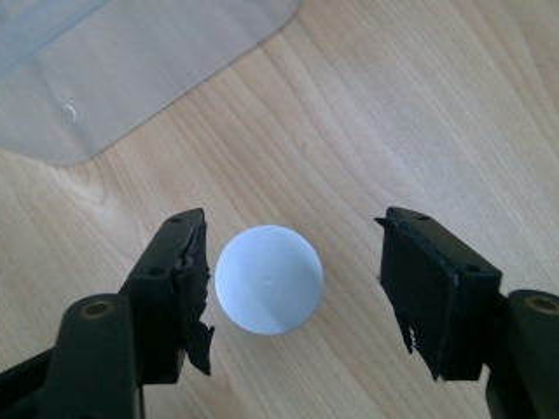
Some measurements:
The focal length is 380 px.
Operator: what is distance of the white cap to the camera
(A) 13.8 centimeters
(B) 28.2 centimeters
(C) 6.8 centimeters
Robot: A
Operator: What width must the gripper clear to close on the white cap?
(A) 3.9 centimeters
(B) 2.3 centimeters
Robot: A
